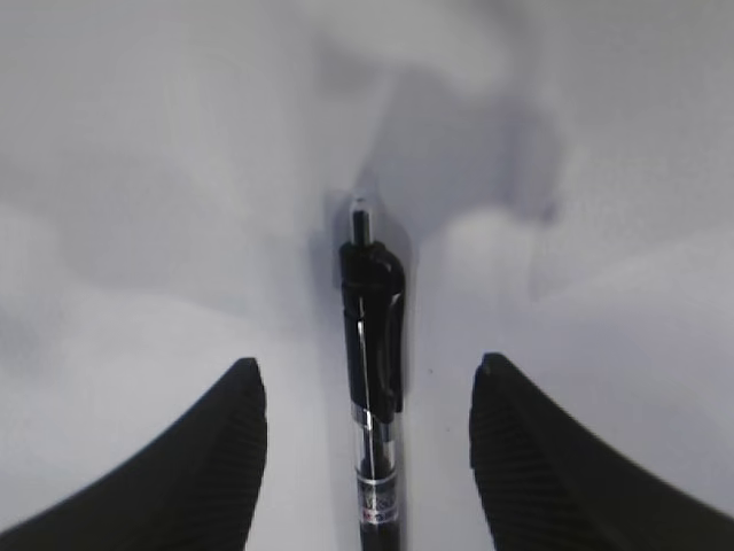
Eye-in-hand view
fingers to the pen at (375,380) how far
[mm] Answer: approx. 26 mm
